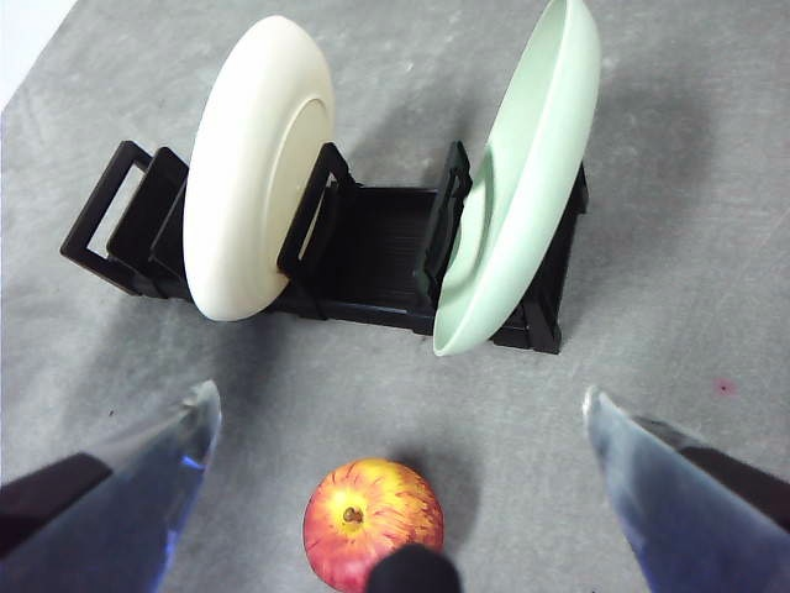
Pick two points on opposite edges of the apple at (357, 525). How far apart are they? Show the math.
Real size ≈ 7.2 cm
Edge pixels: (306, 553), (430, 486)
Size in pixels = sqrt((430 - 306)^2 + (553 - 486)^2) = 141 px
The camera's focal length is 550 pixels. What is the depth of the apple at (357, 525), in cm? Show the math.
Depth = focal length * real size / size in pixels = 550 * 7.2 / 141 = 28.1 cm
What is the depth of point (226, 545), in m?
0.374
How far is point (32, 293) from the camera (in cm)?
57.6
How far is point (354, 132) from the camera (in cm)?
50.8
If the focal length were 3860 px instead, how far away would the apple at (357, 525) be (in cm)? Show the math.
Depth = focal length * real size / size in pixels = 3860 * 7.2 / 141 = 197.1 cm
